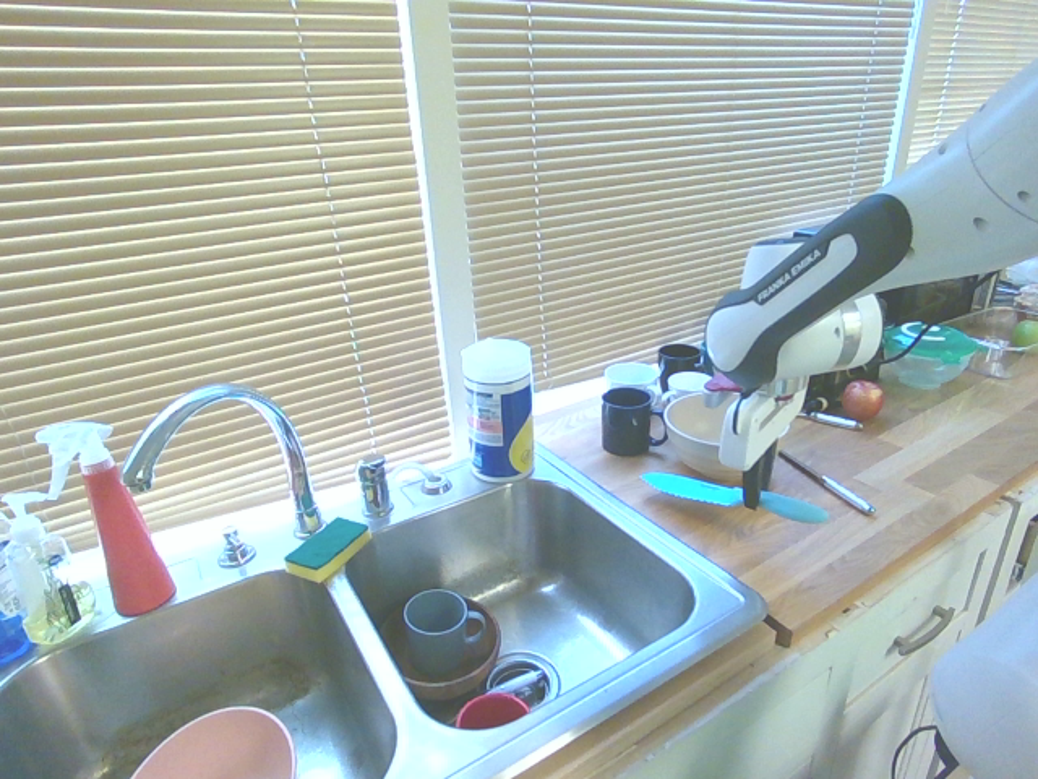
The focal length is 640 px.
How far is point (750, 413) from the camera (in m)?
0.722
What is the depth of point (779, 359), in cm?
61.1
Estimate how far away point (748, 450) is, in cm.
73.4
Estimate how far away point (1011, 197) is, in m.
0.414
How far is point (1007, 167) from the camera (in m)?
0.405
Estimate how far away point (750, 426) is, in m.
0.722
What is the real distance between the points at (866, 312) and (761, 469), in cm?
25.7
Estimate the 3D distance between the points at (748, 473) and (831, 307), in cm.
34.0
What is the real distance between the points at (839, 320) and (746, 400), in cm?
14.9
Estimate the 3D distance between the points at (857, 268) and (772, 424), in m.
0.327
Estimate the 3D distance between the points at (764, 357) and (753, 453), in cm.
18.6
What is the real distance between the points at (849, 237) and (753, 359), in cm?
14.8
